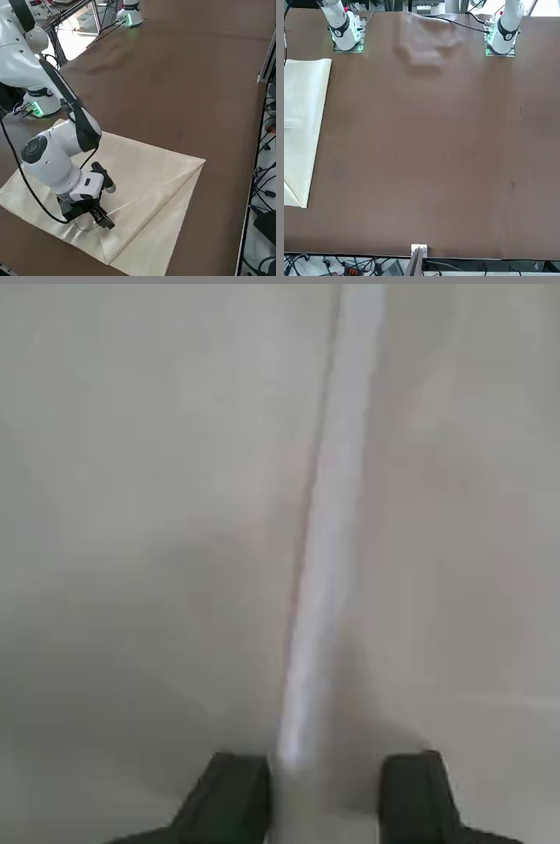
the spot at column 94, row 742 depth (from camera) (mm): 165
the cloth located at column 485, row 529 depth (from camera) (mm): 173
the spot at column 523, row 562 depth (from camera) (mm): 173
